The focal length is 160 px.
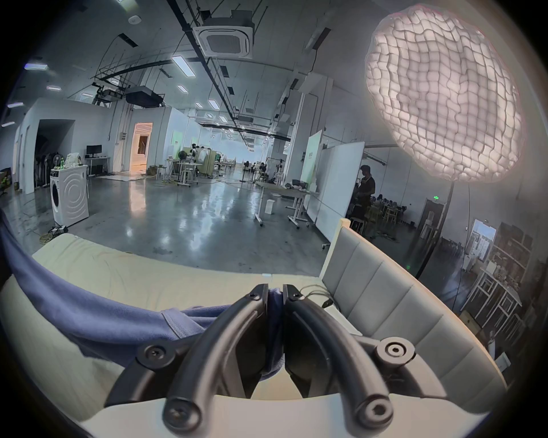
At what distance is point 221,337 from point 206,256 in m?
1.842

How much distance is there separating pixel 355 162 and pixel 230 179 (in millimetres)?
5142

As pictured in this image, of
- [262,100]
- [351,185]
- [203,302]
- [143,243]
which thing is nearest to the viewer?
[203,302]

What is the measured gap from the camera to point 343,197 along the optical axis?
98.90 inches

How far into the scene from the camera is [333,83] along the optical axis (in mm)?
4579

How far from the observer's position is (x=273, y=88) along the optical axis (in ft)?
17.100

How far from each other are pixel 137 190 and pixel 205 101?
4.878m

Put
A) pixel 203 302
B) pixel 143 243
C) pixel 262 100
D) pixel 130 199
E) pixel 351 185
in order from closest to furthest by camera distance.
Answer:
pixel 203 302
pixel 143 243
pixel 351 185
pixel 130 199
pixel 262 100

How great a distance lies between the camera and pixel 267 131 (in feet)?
21.990

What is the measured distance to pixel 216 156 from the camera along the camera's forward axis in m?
6.065

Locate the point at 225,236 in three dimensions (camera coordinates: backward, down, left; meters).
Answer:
(-2.278, 0.246, 0.697)

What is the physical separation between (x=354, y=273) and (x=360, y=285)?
6.7cm

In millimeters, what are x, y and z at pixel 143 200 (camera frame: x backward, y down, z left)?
(-2872, -411, 2924)

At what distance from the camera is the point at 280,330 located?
0.082 m

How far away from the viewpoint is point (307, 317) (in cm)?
6.7

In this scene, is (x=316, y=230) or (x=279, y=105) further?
(x=279, y=105)

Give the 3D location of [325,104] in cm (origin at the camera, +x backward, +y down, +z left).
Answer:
(-490.9, -430.7, -192.1)

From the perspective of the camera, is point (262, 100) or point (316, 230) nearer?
point (316, 230)

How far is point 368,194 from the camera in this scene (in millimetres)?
3451

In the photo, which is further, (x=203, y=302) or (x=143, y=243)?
(x=143, y=243)

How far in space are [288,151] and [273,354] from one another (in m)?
6.121

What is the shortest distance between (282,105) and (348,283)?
7.288 m

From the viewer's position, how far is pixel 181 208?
115.66 inches
